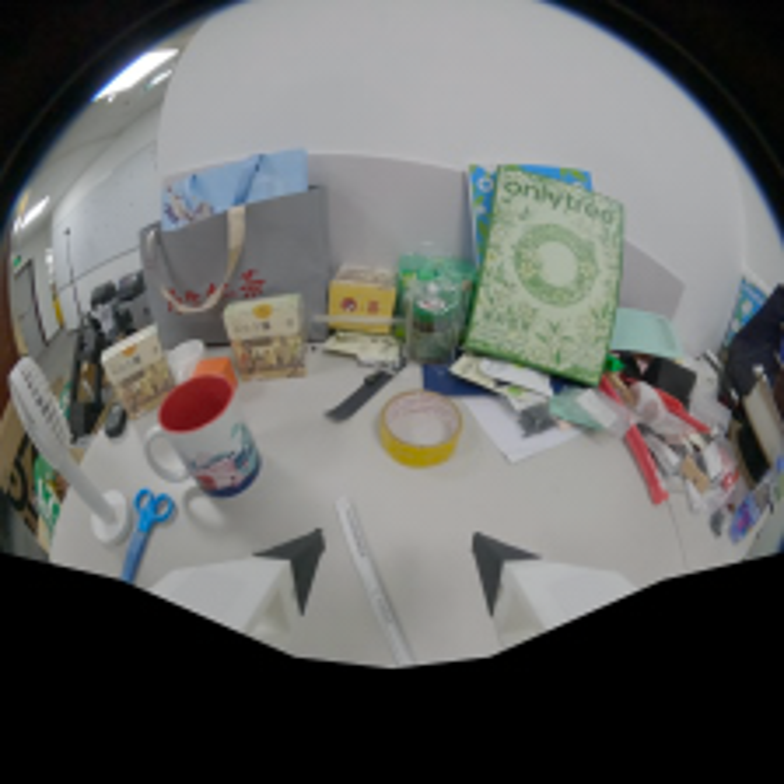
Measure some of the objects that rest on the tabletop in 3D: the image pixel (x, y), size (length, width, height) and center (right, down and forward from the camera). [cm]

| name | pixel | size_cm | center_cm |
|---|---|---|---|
| yellow tape roll | [418, 428] | [8.9, 8.2, 3.1] | [3.2, 3.8, 31.9] |

